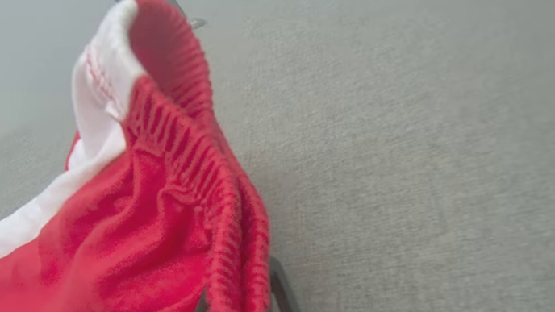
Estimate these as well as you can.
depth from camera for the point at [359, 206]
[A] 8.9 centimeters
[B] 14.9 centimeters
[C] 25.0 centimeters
[B]
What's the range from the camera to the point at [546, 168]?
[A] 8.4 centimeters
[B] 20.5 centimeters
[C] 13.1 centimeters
[C]
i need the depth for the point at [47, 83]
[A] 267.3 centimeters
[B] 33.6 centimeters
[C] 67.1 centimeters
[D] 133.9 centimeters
[C]
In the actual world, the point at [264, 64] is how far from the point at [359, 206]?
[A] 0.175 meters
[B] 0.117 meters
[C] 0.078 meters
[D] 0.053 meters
[B]
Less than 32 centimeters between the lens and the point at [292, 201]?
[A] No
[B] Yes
[B]
